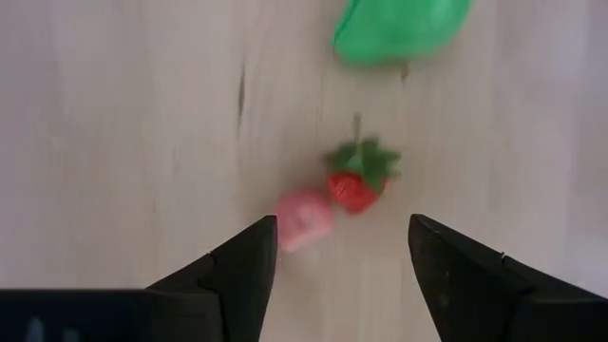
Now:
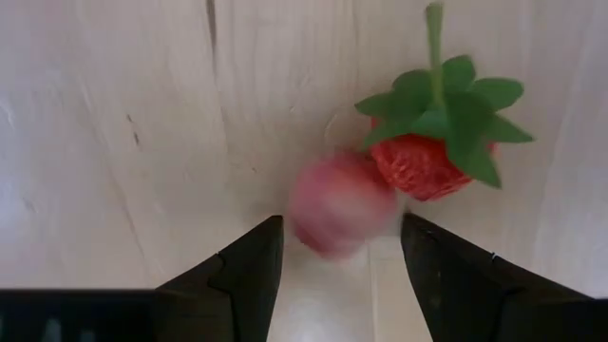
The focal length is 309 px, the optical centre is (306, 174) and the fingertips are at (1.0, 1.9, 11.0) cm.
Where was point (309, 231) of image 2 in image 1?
[288, 229]
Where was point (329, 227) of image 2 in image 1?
[299, 230]
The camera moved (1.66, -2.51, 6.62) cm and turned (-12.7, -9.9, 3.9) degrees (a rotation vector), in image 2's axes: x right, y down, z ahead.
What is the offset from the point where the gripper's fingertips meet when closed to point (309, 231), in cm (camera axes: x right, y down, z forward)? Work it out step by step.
Same point in image 1: (288, 229)
Lens distortion: small
Without the rotation = (288, 229) rotated by (12.7, 9.9, -3.9) degrees = (343, 159)
Shift in y = 159 - 231 = -72 px
Pixels from centre = 159 - 174 = -15 px
Depth = (focal length * move down - pixels from centre * move ahead) / shift = (309 * (-2.51) - (-15) * 6.62) / (-72) = (-775.59 - (-99.3)) / (-72) = -676.29 / (-72) = 9.4 cm
Right of the camera = (x - centre x) * depth / focal length = (309 - 306) * 9.4 / 309 = 0.1 cm
Down from the camera = (y - centre y) * depth / focal length = (231 - 174) * 9.4 / 309 = 1.7 cm
Offset = (right, down, depth) - fingertips = (0.1, 1.7, 9.4) - (1.0, 1.9, 11.0) = (-0.9, -0.2, -1.6) cm
Would the fingertips close on that exact spot? yes
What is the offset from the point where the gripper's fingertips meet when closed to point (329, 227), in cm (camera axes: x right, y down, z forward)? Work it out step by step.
Same point in image 1: (299, 230)
Lens distortion: small
Without the rotation = (299, 230) rotated by (12.7, 9.9, -3.9) degrees = (354, 160)
Shift in y = 160 - 227 = -67 px
Pixels from centre = 160 - 174 = -14 px
Depth = (focal length * move down - pixels from centre * move ahead) / shift = (309 * (-2.51) - (-14) * 6.62) / (-67) = (-775.59 - (-92.68)) / (-67) = -682.91 / (-67) = 10.2 cm
Right of the camera = (x - centre x) * depth / focal length = (329 - 306) * 10.2 / 309 = 0.8 cm
Down from the camera = (y - centre y) * depth / focal length = (227 - 174) * 10.2 / 309 = 1.7 cm
Offset = (right, down, depth) - fingertips = (0.8, 1.7, 10.2) - (1.0, 1.9, 11.0) = (-0.2, -0.2, -0.8) cm
Would the fingertips close on that exact spot? yes
